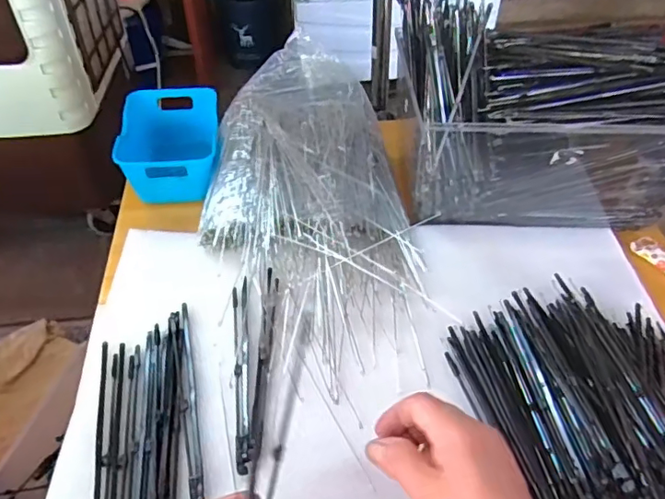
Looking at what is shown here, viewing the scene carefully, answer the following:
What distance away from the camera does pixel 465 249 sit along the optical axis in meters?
0.557

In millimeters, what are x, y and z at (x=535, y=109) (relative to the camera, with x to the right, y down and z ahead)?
(195, -135, 521)

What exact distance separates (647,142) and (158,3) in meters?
1.531

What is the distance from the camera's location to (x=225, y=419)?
41.9 centimetres

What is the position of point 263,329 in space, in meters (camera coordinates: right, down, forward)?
(-0.060, 0.070, 0.473)

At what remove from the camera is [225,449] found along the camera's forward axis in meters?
0.401

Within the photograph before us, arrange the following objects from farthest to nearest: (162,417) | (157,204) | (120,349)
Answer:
(157,204) > (120,349) > (162,417)

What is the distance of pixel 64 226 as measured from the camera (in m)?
1.288

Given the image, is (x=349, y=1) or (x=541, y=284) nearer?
(x=541, y=284)

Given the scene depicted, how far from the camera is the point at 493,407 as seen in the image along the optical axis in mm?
428

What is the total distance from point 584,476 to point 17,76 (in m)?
1.010

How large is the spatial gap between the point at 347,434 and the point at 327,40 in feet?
4.422

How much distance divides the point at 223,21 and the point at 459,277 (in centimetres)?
147.7

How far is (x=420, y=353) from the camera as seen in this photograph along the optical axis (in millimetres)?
470

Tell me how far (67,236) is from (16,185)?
0.166 meters

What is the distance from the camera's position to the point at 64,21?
0.916 meters

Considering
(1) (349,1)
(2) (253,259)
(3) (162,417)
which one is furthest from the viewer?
(1) (349,1)

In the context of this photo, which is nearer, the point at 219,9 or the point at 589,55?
the point at 589,55

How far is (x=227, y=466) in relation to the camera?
0.394 meters

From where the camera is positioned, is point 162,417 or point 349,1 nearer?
point 162,417

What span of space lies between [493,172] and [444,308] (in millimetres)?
156

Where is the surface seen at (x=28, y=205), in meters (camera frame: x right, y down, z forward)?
(-0.722, -0.104, 1.285)

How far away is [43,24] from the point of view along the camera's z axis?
878mm
